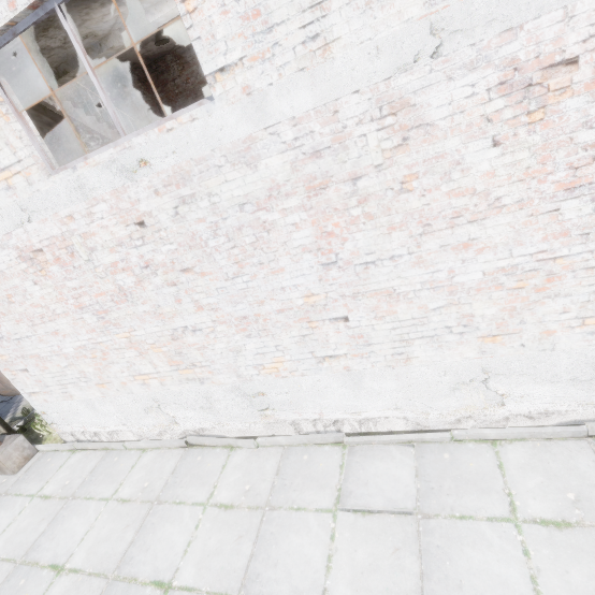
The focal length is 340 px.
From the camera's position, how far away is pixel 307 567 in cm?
395

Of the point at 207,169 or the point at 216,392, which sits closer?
the point at 207,169

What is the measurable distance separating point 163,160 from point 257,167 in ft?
3.63

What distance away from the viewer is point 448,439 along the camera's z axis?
15.2ft

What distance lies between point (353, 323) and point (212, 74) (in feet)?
10.2

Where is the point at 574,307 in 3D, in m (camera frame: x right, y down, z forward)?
(2.88, 0.10, 3.58)

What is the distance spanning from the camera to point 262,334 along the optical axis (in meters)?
4.79

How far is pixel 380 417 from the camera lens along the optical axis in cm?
504

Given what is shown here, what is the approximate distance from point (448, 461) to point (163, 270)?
450 centimetres

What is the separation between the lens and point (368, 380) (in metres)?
4.75

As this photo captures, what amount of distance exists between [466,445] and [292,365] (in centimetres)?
253

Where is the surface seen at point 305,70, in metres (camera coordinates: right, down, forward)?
(0.07, -2.06, 3.08)

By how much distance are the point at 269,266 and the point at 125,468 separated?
5038mm

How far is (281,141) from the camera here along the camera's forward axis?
135 inches

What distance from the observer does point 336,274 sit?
4042mm

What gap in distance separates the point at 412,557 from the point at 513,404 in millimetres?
2183

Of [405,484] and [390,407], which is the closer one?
[405,484]

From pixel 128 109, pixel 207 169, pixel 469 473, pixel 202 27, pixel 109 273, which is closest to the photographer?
pixel 202 27

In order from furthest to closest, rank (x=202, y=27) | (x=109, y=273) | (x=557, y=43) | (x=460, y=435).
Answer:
(x=109, y=273) > (x=460, y=435) > (x=202, y=27) > (x=557, y=43)

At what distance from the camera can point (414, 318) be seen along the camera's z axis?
13.4 ft

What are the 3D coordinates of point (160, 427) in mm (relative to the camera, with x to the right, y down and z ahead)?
(-2610, 2480, 6583)

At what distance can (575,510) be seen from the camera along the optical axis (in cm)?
355

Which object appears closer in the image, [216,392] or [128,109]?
[216,392]
